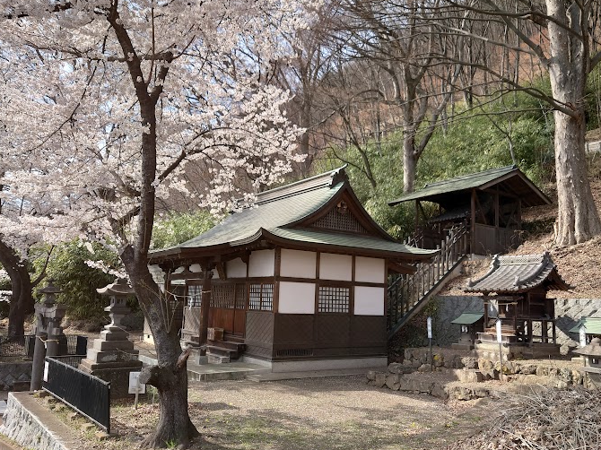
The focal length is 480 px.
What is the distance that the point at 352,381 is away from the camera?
455 inches

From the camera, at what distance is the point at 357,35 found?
56.9 feet

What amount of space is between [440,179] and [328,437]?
19.6m

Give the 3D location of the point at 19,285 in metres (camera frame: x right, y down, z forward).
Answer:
(-9.34, 2.02, 16.14)

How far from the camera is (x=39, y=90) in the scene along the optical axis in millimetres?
8908

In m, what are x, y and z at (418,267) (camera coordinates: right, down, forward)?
(4.14, 1.50, 16.51)

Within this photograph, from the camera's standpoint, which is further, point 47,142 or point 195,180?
point 195,180

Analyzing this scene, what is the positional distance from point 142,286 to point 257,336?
21.5ft

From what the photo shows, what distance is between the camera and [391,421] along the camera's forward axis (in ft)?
25.5

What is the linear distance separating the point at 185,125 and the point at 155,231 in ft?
41.5

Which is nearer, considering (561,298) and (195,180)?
(561,298)

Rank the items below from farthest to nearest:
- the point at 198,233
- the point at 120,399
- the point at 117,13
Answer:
the point at 198,233
the point at 120,399
the point at 117,13

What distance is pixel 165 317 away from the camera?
6.49m

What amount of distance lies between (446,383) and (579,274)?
613cm

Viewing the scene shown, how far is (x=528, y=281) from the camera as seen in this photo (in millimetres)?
10487

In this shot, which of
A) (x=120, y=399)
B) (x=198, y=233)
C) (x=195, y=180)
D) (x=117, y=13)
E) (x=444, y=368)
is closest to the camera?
(x=117, y=13)

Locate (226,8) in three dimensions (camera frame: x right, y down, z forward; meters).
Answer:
(-1.15, -3.37, 7.45)

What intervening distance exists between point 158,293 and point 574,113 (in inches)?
529

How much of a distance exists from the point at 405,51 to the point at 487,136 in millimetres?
6692

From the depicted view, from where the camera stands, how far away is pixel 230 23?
7.78 meters

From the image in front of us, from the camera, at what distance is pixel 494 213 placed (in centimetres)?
1941

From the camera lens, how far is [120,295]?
9782mm

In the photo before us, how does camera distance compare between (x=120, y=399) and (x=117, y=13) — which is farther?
(x=120, y=399)
